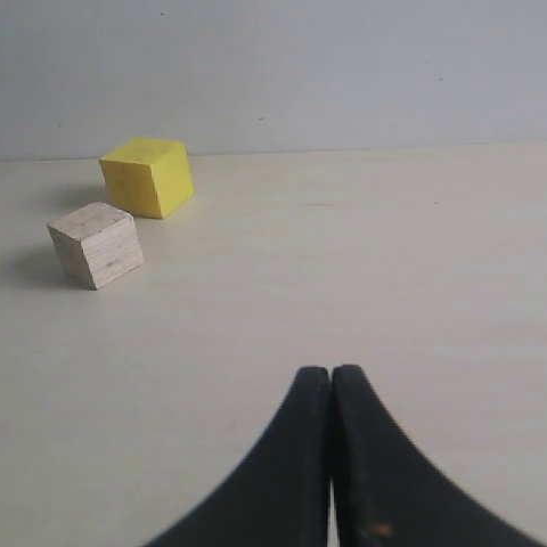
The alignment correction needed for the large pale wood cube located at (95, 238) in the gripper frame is 0.181 metres left and 0.076 metres down.
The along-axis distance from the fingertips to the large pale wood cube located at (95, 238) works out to 0.332 metres.
